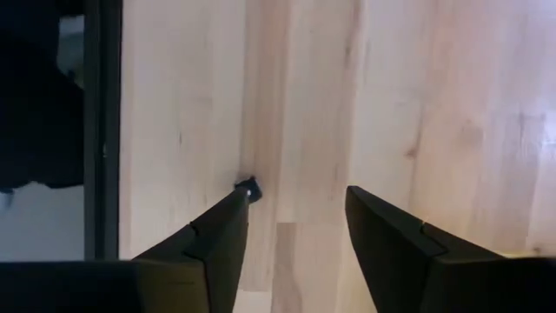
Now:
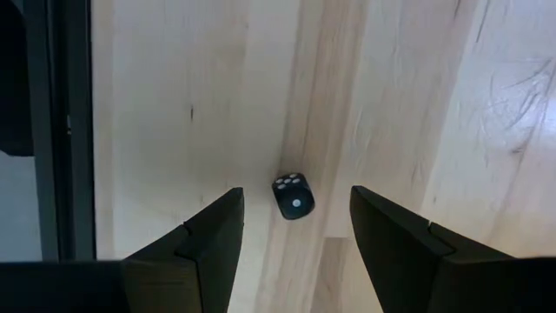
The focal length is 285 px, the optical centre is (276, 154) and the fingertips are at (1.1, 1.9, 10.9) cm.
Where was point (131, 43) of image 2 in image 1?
[144, 95]
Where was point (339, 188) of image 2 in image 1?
[283, 184]
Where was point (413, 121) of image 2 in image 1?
[329, 133]
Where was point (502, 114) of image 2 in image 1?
[394, 126]
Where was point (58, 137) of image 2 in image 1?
[98, 160]
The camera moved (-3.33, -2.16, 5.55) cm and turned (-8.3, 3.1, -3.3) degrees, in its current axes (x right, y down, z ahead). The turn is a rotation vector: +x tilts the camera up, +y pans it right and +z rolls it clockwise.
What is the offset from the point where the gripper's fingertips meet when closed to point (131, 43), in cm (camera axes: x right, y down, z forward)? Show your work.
Same point in image 1: (144, 95)
Lens distortion: small
With the camera's turn undone = (144, 95) rotated by (8.3, -3.1, 3.3) degrees = (123, 39)
Shift in x = 123 - 131 = -8 px, too small to triangulate
Depth by eye ≈ 10.0 cm
Right of the camera ≈ -5.2 cm
Down from the camera ≈ -4.0 cm
From the fingertips = (right, down, depth) - fingertips = (-5.2, -4.0, 10.0) - (1.1, 1.9, 10.9) = (-6.3, -5.9, -0.9) cm
Between the fingers? no
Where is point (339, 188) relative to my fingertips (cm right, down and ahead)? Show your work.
Same point in image 1: (283, 184)
Lens distortion: small
With the camera's turn undone = (283, 184) rotated by (8.3, -3.1, 3.3) degrees = (267, 143)
Shift in x = 267 - 339 = -72 px
Pixels from centre = 267 - 276 = -9 px
Depth = (focal length · move right - pixels from centre · move ahead) / shift = (285 · (-3.33) - (-9) · 5.55) / (-72) = (-949.05 - (-49.95)) / (-72) = -899.1 / (-72) = 12.5 cm
Right of the camera = (x - centre x) · depth / focal length = (339 - 276) · 12.5 / 285 = 2.8 cm
Down from the camera = (y - centre y) · depth / focal length = (188 - 154) · 12.5 / 285 = 1.5 cm
From the fingertips = (right, down, depth) - fingertips = (2.8, 1.5, 12.5) - (1.1, 1.9, 10.9) = (1.7, -0.4, 1.6) cm
Between the fingers? no
